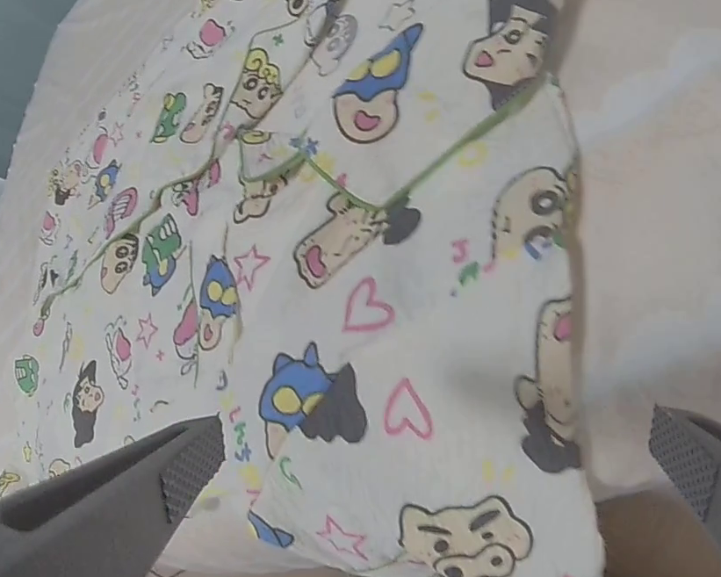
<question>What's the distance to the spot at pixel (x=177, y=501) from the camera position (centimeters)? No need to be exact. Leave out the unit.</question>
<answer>9</answer>
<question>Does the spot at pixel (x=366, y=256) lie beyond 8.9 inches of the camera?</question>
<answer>no</answer>
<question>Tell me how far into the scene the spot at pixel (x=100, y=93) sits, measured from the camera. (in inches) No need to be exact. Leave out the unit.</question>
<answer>22</answer>
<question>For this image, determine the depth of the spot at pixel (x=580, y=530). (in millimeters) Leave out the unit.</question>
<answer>141</answer>
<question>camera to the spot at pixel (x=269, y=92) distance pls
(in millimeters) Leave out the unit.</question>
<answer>262</answer>
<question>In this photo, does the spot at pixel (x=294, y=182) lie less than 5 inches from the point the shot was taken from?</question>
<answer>no</answer>
